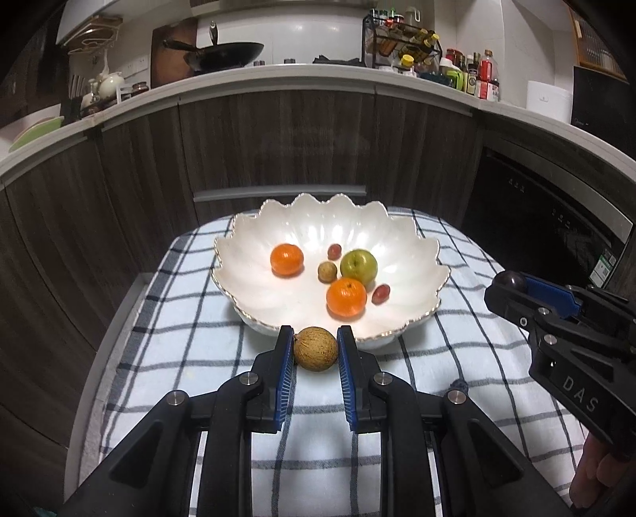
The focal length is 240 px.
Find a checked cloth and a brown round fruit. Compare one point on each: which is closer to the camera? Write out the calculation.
Checked cloth: pixel (178, 318), depth ≈ 26.9 cm
Brown round fruit: pixel (315, 349), depth ≈ 10.0 cm
Compare the depths: 10.0 < 26.9
Answer: brown round fruit
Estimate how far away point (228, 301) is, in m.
0.298
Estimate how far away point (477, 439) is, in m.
0.043
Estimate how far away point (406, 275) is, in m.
0.319
